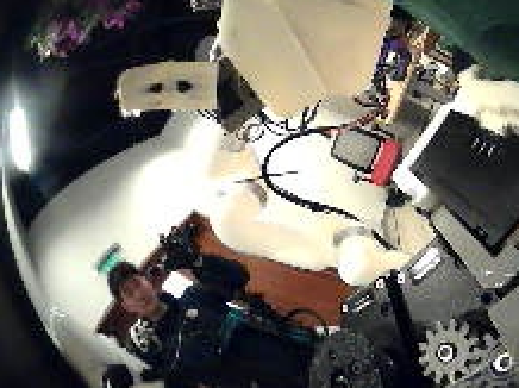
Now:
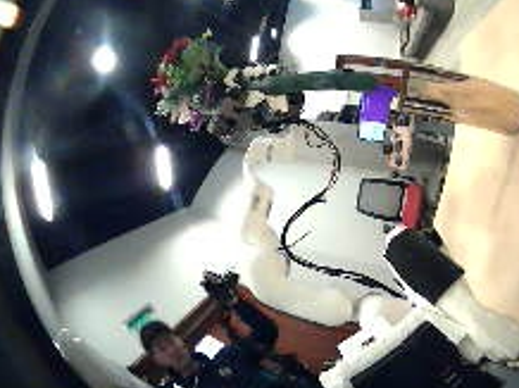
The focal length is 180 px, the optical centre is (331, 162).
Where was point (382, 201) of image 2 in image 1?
[357, 151]
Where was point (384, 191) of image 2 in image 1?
[361, 142]
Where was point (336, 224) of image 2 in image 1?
[308, 166]
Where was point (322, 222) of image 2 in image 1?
[294, 162]
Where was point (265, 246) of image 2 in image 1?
[246, 173]
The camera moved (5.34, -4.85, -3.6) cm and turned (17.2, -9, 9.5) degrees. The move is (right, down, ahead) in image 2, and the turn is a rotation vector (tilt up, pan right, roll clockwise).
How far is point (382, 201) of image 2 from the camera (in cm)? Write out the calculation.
Same point in image 1: (357, 151)
Lens distortion: small
With the camera's turn undone = (357, 151) rotated by (-17.2, 9, -9.5) degrees = (390, 199)
Disparity in x = 390 - 382 = 8 px, too small to triangulate
Depth by eye ~ 190.4 cm
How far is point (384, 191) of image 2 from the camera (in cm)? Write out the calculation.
Same point in image 1: (361, 142)
Lens distortion: small
With the camera's turn undone = (361, 142) rotated by (-17.2, 9, -9.5) degrees = (392, 189)
Disparity in x = 392 - 384 = 8 px, too small to triangulate
Depth by eye ~ 191.4 cm
